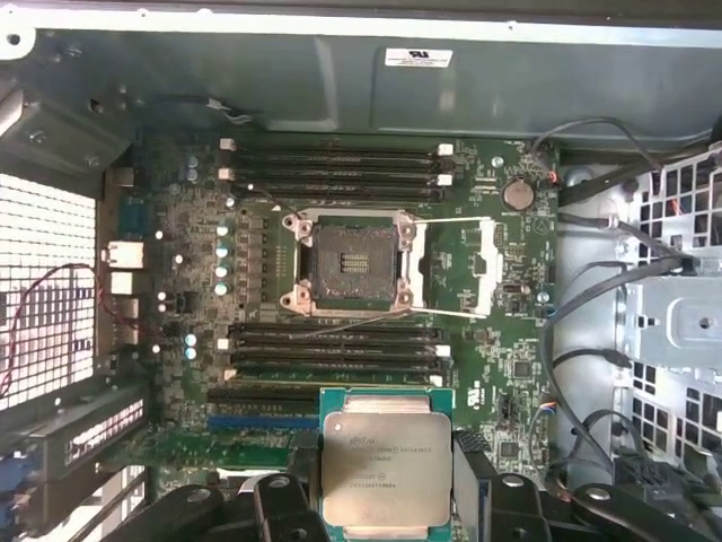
Q: Is the cpu at pixel 387,469 more remote from the camera than the motherboard at pixel 508,365?
a: Yes
b: No
A: b
Q: Is the spot at pixel 2,219 more remote from the camera than the spot at pixel 553,431?
a: No
b: Yes
A: a
Q: Give me the range from the camera to the spot at pixel 481,364.
a: 15.0 cm
b: 46.7 cm
c: 32.0 cm
d: 21.9 cm
A: c
Q: quick q: the open socket at pixel 348,262 under 20 cm from the cam?
a: Yes
b: No
A: b
Q: How far back from the lens is the spot at pixel 103,378?
a: 28.9 cm
b: 48.9 cm
c: 17.1 cm
d: 10.1 cm
A: a
